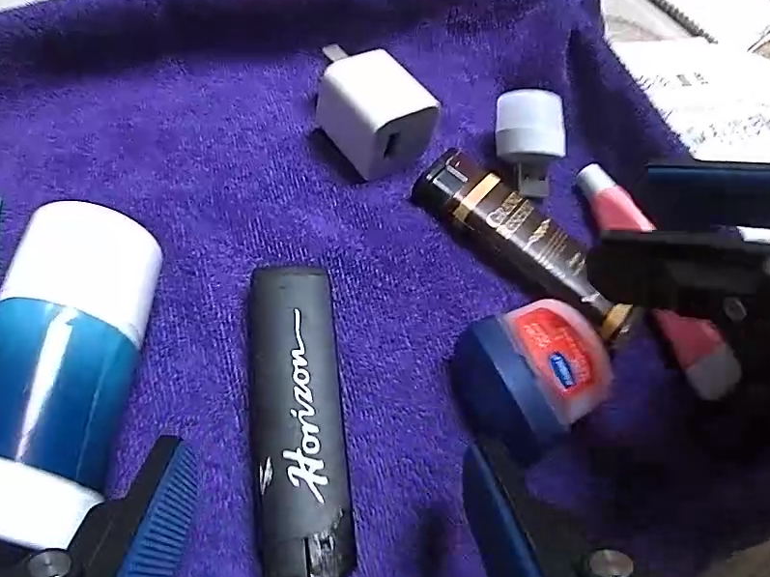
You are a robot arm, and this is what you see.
Depth from the camera, the blue-and-white tube as reference: is the purple towel seen at column 166, row 63 farther or closer?
Farther
If the blue-and-red tin seen at column 538, row 367 marks the destination, how far should the purple towel seen at column 166, row 63 travel left/right, up/down and forward/back as the camera sees it?
Right 106 mm, then down 98 mm, then back 54 mm
With the blue-and-white tube as the destination, does the white charger cube seen at column 379, row 113 travel closer to the camera or farther from the camera?
Closer
